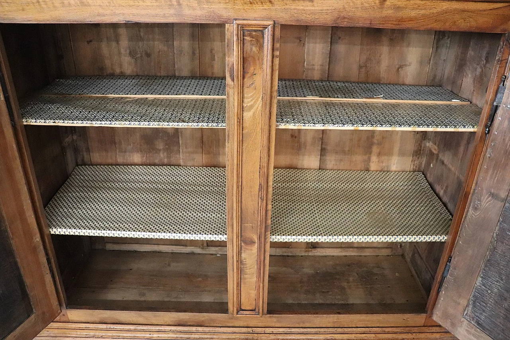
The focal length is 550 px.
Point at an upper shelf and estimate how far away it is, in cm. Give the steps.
Position in the image: (210, 105)
Edge pixels: (24, 101), (478, 109)
Apparent size = √((478 - 24)² + (109 - 101)²) = 454 px
Actual size ≈ 126.5 cm
Distance = focal length · actual size / apparent size = 550 · 126.5 / 454 = 153.2 cm
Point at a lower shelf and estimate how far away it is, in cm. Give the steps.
Position in the image: (205, 205)
Edge pixels: (52, 202), (446, 211)
Apparent size = √((446 - 52)² + (211 - 202)²) = 394 px
Actual size ≈ 124.6 cm
Distance = focal length · actual size / apparent size = 550 · 124.6 / 394 = 173.9 cm
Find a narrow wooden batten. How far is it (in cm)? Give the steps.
Position in the image: (249, 158)
Edge pixels: (247, 314), (253, 22)
Apparent size = √((253 - 247)² + (314 - 22)²) = 292 px
Actual size ≈ 74.2 cm
Distance = focal length · actual size / apparent size = 550 · 74.2 / 292 = 139.8 cm
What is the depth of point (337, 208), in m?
1.728
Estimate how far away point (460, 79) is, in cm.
161.5
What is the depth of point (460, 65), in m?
1.611
